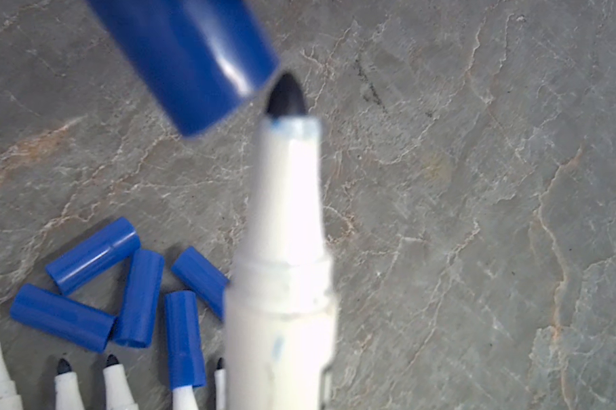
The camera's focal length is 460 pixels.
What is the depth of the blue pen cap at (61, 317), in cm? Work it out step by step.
Physical size ≈ 3.4 cm
Edge pixels: (14, 300), (108, 335)
Size in pixels = √((108 − 14)² + (335 − 300)²) = 100 px
Depth = focal length × physical size ÷ size in pixels = 460 × 3.4 ÷ 100 = 15.6 cm
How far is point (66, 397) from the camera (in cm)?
15.7
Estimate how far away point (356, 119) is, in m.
0.25
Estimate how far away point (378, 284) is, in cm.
22.1
